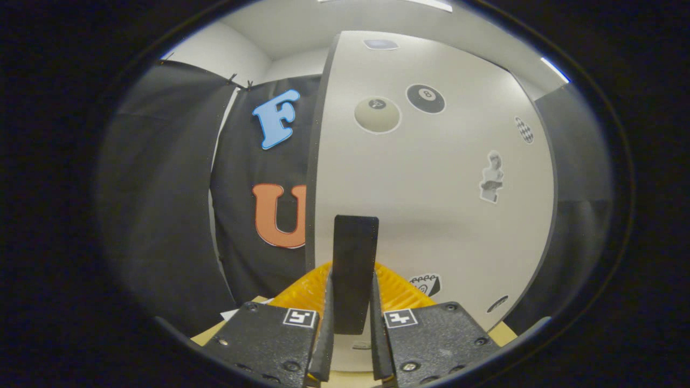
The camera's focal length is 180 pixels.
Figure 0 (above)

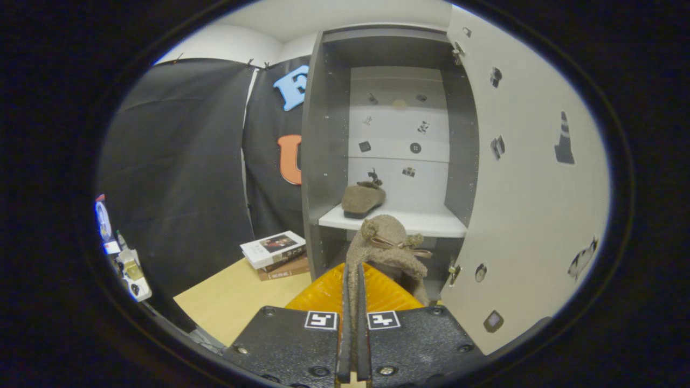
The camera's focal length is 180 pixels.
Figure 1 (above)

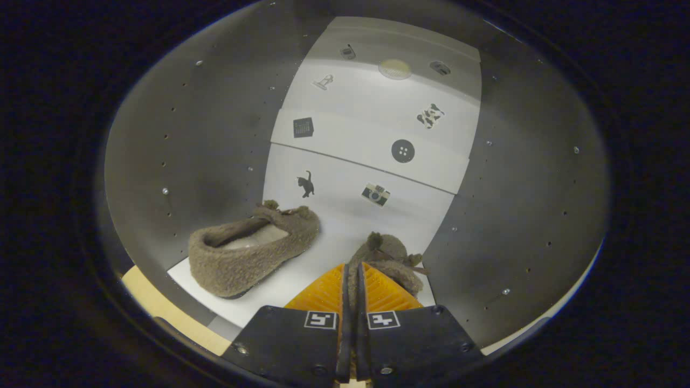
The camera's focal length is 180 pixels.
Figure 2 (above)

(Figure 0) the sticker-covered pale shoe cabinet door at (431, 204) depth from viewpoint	16 centimeters
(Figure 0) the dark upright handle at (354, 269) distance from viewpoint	12 centimeters
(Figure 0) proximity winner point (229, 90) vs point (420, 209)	point (420, 209)
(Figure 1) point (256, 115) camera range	85 centimeters
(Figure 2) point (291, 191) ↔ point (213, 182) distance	15 centimeters
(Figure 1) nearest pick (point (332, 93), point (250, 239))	point (332, 93)
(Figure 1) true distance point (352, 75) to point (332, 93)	26 centimeters
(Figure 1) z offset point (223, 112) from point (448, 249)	28 centimeters
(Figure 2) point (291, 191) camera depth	31 centimeters
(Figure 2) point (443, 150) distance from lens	25 centimeters
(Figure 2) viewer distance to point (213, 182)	18 centimeters
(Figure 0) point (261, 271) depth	80 centimeters
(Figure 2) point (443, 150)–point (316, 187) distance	23 centimeters
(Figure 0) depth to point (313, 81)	85 centimeters
